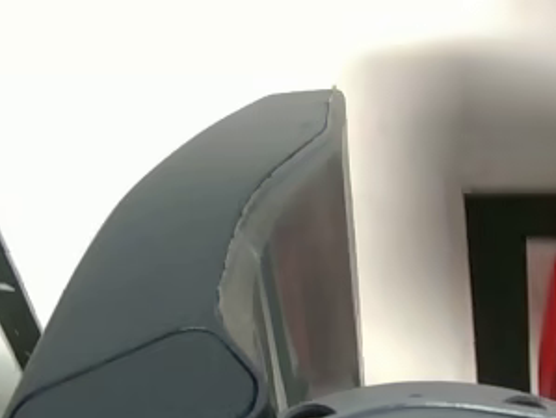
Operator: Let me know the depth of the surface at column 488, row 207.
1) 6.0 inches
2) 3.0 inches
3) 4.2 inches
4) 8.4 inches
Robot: 4
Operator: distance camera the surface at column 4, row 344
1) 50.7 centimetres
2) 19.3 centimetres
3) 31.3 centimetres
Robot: 3
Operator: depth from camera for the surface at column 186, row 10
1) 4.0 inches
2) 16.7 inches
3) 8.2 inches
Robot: 3
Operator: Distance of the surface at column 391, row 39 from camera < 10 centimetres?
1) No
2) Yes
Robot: 1
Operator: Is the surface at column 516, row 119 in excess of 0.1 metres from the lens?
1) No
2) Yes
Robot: 2
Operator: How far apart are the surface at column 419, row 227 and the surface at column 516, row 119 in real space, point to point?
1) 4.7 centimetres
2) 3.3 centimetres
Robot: 1
